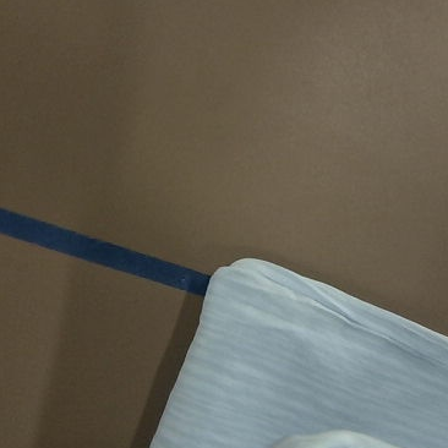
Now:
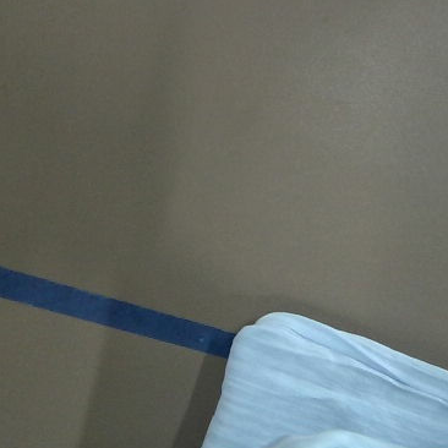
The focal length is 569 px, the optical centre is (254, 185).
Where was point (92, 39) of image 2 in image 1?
[89, 22]
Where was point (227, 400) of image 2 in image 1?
[203, 328]
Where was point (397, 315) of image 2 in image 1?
[351, 265]
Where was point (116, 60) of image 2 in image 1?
[110, 40]
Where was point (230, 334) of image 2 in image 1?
[204, 275]
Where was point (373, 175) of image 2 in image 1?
[332, 144]
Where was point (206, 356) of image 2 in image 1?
[183, 292]
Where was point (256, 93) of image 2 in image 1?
[230, 71]
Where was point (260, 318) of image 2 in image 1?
[233, 262]
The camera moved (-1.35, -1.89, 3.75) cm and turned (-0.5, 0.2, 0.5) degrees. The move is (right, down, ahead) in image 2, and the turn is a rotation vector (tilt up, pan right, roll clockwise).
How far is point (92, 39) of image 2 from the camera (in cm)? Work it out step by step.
Same point in image 1: (89, 22)
Lens distortion: small
Corrected for the turn = (89, 22) rotated by (0.5, -0.2, -0.5) degrees = (85, 18)
Parallax in y = 18 - 39 = -21 px
Pixels from centre = 18 - 185 = -167 px
Depth = (focal length * move down - pixels from centre * move ahead) / parallax = (569 * (-1.89) - (-167) * 3.75) / (-21) = (-1075.41 - (-626.25)) / (-21) = -449.16 / (-21) = 21.4 cm
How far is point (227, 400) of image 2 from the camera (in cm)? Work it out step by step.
Same point in image 1: (203, 328)
Lens distortion: small
Corrected for the turn = (203, 328) rotated by (0.5, -0.2, -0.5) degrees = (202, 323)
Parallax in y = 323 - 400 = -77 px
Pixels from centre = 323 - 185 = 138 px
Depth = (focal length * move down - pixels from centre * move ahead) / parallax = (569 * (-1.89) - 138 * 3.75) / (-77) = (-1075.41 - 517.5) / (-77) = -1592.91 / (-77) = 20.7 cm
